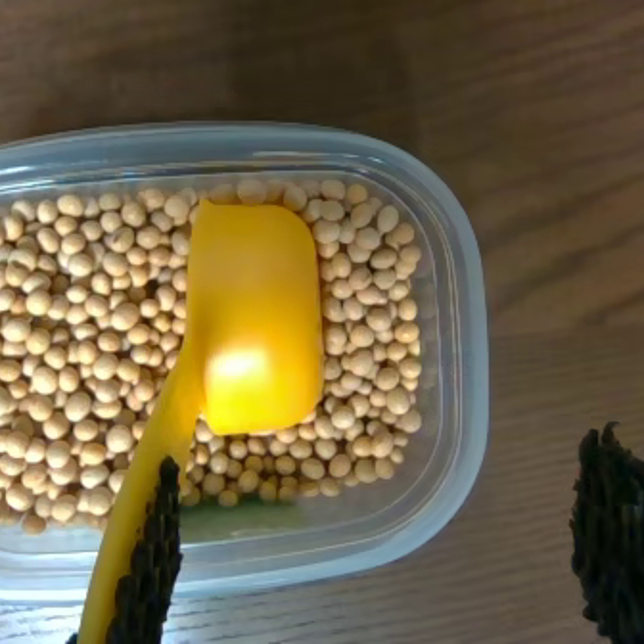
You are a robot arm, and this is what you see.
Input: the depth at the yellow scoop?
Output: 6 inches
